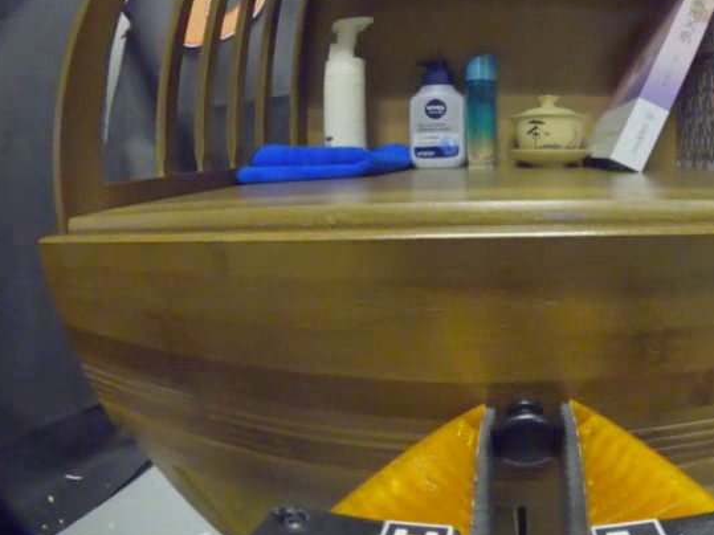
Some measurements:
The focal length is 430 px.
Prompt: From the camera's point of view, how much farther is pixel (x=244, y=423) than the small dark knob at (x=523, y=431)?
Response: Depth difference is 7.4 centimetres.

Prompt: The white-and-blue bottle at (x=439, y=126) — depth?
Response: Estimated at 42.9 centimetres.

Prompt: What is the distance between the camera and pixel (x=682, y=150)?
Response: Depth: 34.4 centimetres.

Prompt: How far away does the folded blue cloth at (x=321, y=160) sit from the point where this was shot?
Response: The camera is 37.8 centimetres from the folded blue cloth at (x=321, y=160).

Prompt: I want to know how far pixel (x=523, y=319) is from the camera.
Response: I'd say 14.0 centimetres.

Prompt: Tell me how far into the scene pixel (x=357, y=380) sits, measured from the camera.
Response: Depth: 17.0 centimetres.

Prompt: Give me the depth of the small lidded ceramic cup at (x=549, y=130).
Response: The depth is 35.0 centimetres.

Prompt: Need the closer of the white pump bottle at (x=346, y=84) and pixel (x=712, y=343) to the camera.
Response: Should be pixel (x=712, y=343).

